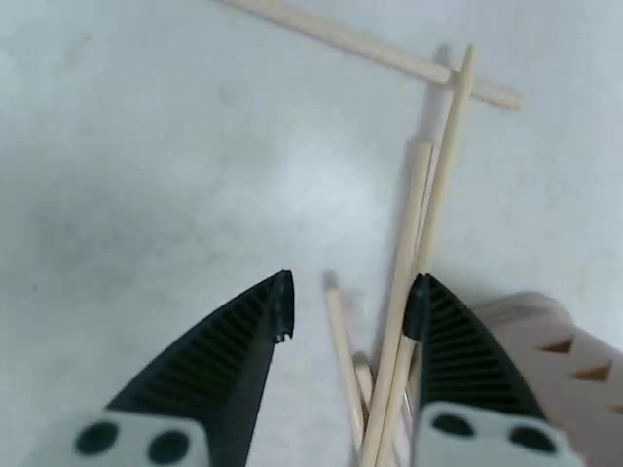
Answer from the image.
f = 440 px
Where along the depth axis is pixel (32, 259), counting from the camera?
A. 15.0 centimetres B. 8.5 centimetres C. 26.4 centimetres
A
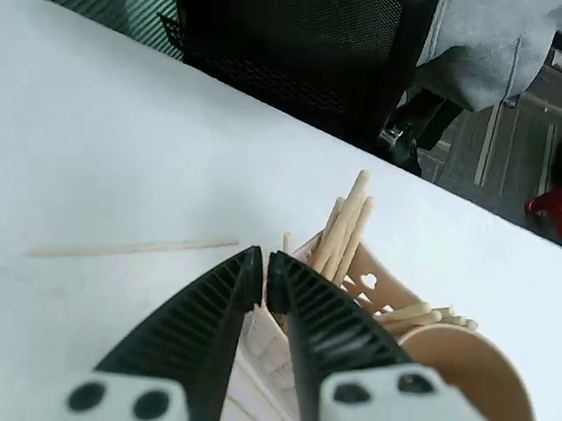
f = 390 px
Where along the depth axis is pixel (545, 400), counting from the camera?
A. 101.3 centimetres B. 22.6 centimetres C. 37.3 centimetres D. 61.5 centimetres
C
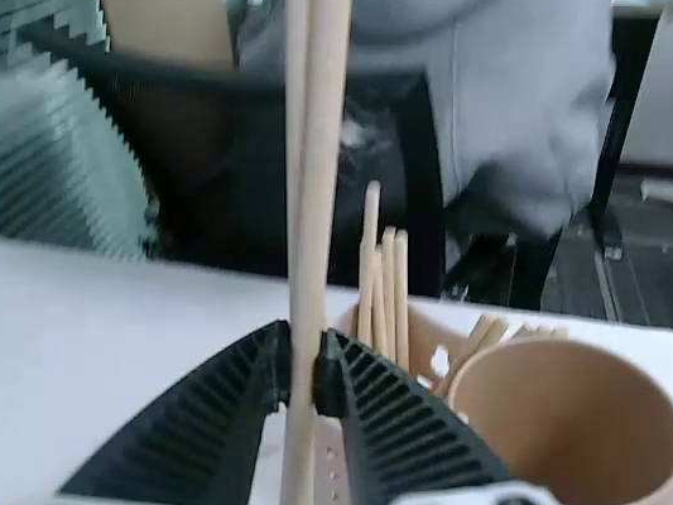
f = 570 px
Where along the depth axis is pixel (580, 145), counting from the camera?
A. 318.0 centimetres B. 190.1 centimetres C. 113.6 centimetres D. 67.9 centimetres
D
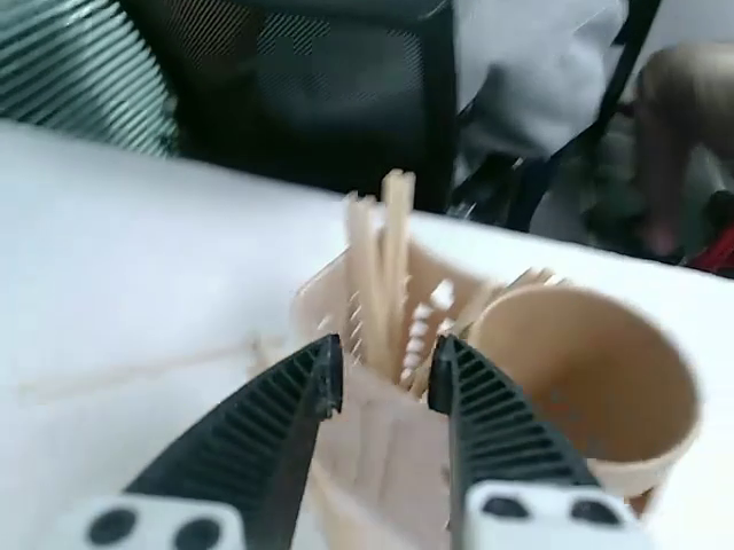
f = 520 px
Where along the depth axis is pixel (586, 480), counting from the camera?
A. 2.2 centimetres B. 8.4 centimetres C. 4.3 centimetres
B
